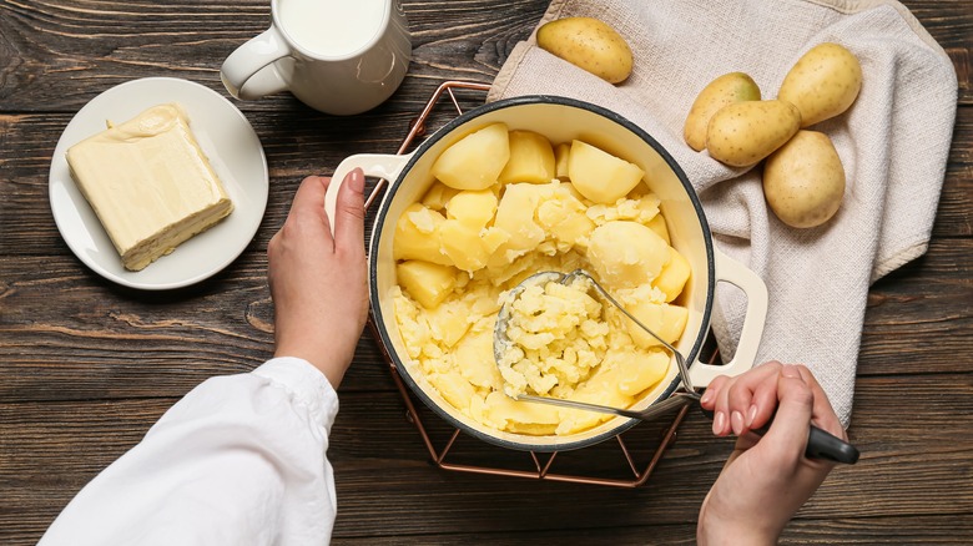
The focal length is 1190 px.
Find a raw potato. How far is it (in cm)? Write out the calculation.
Position in the image: (750, 131)
Edge pixels: (706, 146), (800, 114)
Apparent size = √((800 - 706)² + (146 - 114)²) = 99 px
Physical size ≈ 7.2 cm
Depth = focal length × physical size / apparent size = 1190 × 7.2 / 99 = 86.5 cm
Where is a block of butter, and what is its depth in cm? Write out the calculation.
Position in the image: (149, 183)
Edge pixels: (110, 126), (186, 239)
Apparent size = √((186 - 110)² + (239 - 126)²) = 136 px
Physical size ≈ 10.2 cm
Depth = focal length × physical size / apparent size = 1190 × 10.2 / 136 = 89.2 cm
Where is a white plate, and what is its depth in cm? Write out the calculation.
Position in the image: (221, 155)
Edge pixels: (61, 232), (258, 140)
Apparent size = √((258 - 61)² + (232 - 140)²) = 217 px
Physical size ≈ 16.6 cm
Depth = focal length × physical size / apparent size = 1190 × 16.6 / 217 = 91.0 cm
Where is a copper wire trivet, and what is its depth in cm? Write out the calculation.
Position in the image: (523, 463)
Edge pixels: (399, 148), (575, 481)
Apparent size = √((575 - 399)² + (481 - 148)²) = 377 px
Physical size ≈ 29.6 cm
Depth = focal length × physical size / apparent size = 1190 × 29.6 / 377 = 93.4 cm
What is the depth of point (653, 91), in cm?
93.1
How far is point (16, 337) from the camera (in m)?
0.929
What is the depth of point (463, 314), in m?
0.859
